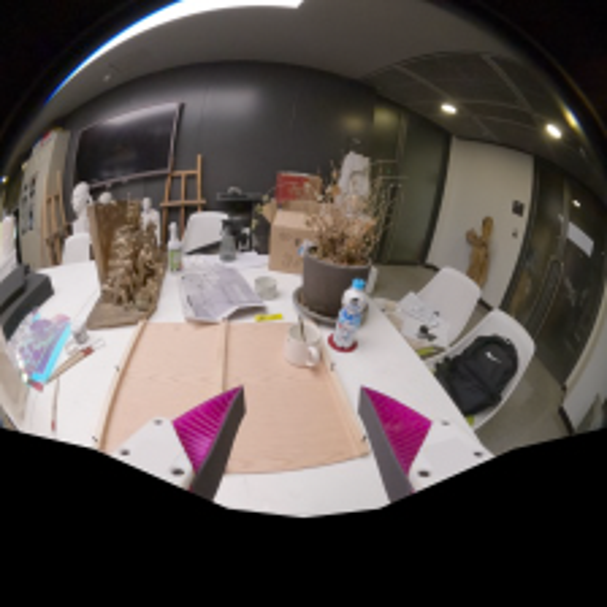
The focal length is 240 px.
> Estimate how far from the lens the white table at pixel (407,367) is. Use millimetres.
Its depth is about 637 millimetres.
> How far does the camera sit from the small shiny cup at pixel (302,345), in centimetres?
About 55.9 centimetres from the camera.
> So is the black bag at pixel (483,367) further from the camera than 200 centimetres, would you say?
no
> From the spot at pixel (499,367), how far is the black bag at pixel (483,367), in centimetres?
Around 8.9 centimetres, point to point.
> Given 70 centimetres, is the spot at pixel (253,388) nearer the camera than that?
yes
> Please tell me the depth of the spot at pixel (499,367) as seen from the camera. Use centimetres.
That's 75.0 centimetres.
